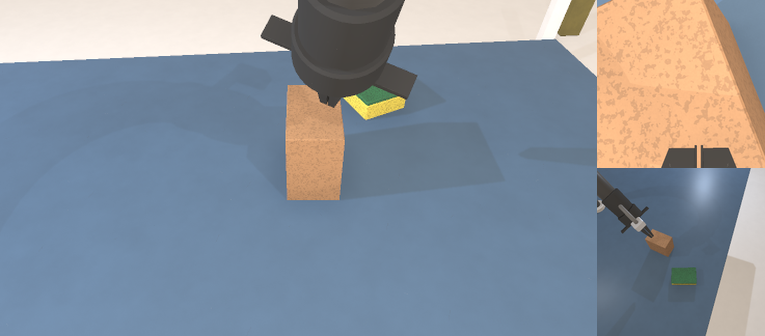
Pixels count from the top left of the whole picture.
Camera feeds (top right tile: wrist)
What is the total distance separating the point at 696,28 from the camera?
13.1cm

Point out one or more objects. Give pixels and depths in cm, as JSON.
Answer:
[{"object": "box", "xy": [665, 94], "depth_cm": 13.2}]

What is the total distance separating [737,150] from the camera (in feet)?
0.404

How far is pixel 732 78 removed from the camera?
4.96 inches

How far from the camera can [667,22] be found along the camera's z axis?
134 mm

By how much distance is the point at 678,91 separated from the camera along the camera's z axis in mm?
131

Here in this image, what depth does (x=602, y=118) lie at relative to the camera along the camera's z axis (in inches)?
5.43

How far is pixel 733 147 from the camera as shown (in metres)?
0.124
